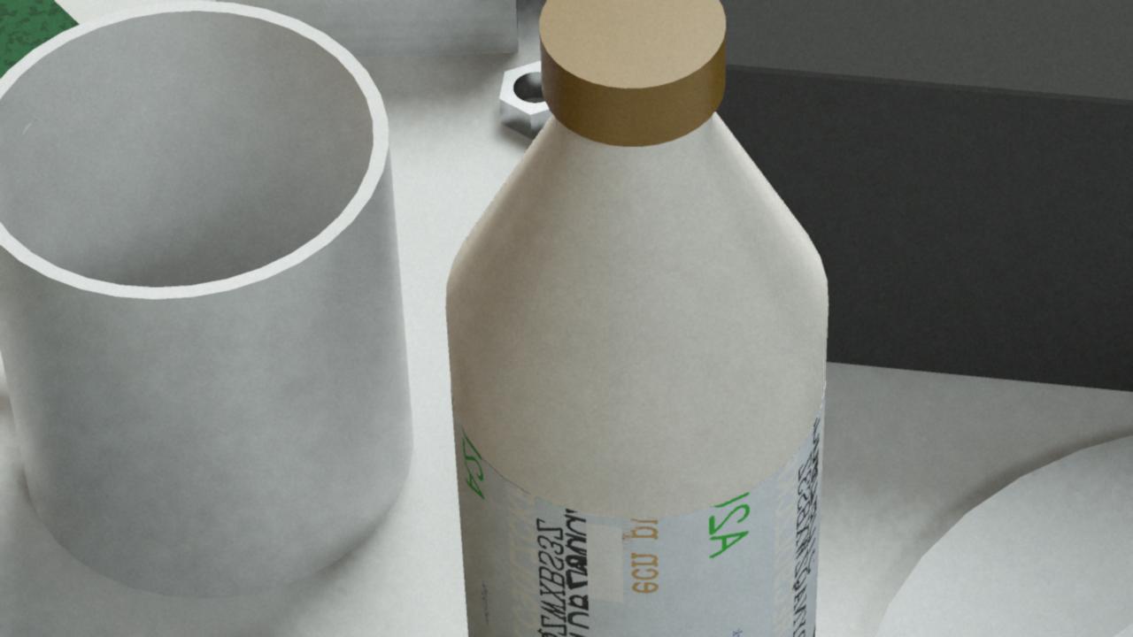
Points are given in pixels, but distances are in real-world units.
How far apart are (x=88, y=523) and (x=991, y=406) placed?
199 millimetres

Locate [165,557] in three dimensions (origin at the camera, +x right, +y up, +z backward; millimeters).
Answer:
(-84, -50, -773)

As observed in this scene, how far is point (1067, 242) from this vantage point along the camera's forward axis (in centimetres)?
78.3

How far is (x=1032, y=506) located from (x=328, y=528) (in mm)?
148

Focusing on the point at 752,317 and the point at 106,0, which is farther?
the point at 106,0

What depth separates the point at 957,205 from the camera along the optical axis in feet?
2.558

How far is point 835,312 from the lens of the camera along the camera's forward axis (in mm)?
810

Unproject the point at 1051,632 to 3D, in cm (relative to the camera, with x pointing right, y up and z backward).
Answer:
(10.0, -6.5, -76.0)

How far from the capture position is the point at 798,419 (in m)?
0.635

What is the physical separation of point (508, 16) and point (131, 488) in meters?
0.183

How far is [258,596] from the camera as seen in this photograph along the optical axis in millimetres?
782

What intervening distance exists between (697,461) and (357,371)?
0.487 ft

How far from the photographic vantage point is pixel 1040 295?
796 millimetres

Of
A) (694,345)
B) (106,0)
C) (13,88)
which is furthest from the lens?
(106,0)

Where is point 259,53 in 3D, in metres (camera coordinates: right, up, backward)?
(-0.064, 0.056, -0.775)

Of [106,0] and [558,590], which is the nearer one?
[558,590]

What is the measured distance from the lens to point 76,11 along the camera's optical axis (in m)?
0.908

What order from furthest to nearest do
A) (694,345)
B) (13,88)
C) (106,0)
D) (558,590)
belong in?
(106,0) > (13,88) > (558,590) > (694,345)

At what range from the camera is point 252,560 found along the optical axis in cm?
77.4

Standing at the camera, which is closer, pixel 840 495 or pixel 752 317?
pixel 752 317

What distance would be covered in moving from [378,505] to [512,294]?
0.593 feet

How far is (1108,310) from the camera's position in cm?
79.6

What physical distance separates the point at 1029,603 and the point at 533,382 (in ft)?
0.599
